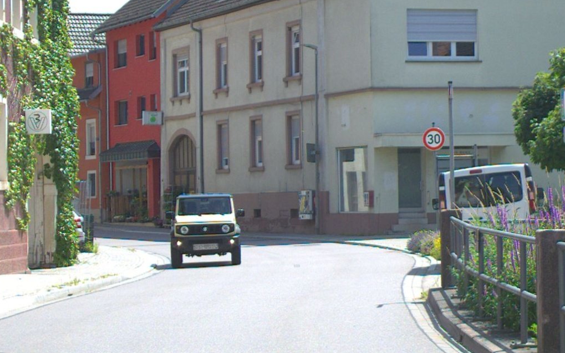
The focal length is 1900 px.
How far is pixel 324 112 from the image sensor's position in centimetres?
6736

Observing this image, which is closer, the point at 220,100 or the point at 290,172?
the point at 290,172

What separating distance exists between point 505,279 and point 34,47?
67.6ft

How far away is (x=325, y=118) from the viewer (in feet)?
221

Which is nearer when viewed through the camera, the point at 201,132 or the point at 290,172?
the point at 290,172

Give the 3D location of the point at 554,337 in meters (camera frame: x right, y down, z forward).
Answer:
(2.57, 1.51, 17.94)

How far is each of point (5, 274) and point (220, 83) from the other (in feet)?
138

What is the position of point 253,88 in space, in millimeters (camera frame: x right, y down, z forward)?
(-1109, -3366, 73495)

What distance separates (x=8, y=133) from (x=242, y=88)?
39.0 metres

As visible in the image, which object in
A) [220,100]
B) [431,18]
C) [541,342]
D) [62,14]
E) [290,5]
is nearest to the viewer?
[541,342]

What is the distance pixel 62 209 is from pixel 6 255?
8009 millimetres

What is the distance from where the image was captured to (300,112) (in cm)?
6930

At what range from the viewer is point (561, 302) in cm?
1502

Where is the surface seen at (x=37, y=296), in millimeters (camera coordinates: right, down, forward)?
(-3813, 1856, 29512)

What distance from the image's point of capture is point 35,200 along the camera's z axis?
38526 millimetres

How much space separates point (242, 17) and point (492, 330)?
55812mm

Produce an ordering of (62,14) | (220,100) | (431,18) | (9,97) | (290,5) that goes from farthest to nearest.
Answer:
(220,100), (290,5), (431,18), (62,14), (9,97)

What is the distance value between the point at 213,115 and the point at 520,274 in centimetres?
5915

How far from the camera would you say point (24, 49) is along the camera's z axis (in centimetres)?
3753

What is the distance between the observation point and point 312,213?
68.5 m

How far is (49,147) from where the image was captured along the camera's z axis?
129 feet

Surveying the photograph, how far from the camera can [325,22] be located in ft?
221

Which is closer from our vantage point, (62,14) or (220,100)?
(62,14)
